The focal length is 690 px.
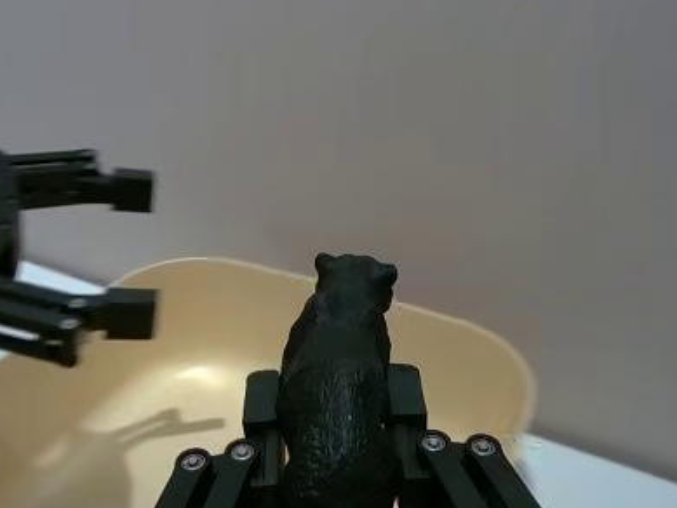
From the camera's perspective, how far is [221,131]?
1.374ft

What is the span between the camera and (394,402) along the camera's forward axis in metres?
0.162

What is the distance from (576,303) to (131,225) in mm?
317

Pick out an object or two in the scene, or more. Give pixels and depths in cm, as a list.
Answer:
- toy (340, 369): 16.0 cm

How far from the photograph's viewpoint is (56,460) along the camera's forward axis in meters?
0.378

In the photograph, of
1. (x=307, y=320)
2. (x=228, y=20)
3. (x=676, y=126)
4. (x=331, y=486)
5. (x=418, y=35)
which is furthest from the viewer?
(x=228, y=20)

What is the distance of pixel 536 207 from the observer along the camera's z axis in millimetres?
343

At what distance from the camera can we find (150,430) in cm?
40.4

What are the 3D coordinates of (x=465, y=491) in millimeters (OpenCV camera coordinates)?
(26, 48, 140)

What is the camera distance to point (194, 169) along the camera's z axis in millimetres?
446

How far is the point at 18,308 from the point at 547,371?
27.9 cm

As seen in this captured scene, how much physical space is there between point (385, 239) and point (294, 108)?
0.297 ft

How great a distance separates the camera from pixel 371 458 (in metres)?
0.149

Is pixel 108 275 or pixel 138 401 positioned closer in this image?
pixel 138 401

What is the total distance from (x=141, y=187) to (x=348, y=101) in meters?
0.126

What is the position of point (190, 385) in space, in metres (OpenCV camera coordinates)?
(-0.094, 0.084, 0.435)

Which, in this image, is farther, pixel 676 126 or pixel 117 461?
pixel 117 461

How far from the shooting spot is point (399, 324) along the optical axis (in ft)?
1.245
